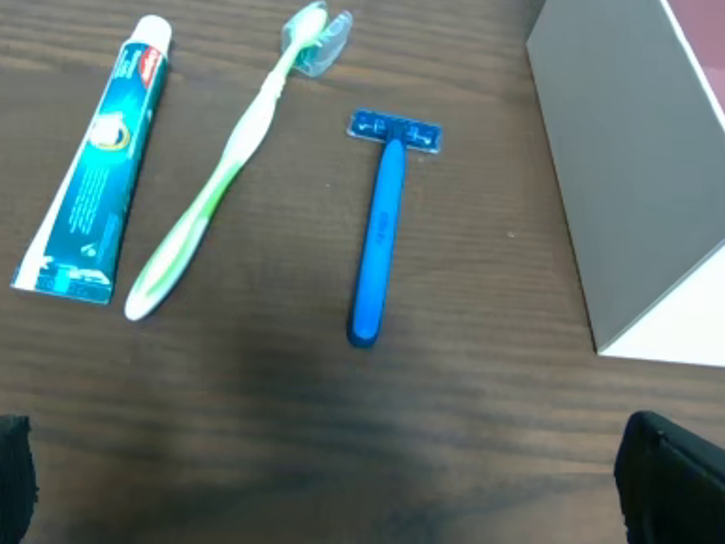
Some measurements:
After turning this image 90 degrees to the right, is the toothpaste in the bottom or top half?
top

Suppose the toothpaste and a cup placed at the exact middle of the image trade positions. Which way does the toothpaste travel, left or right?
right

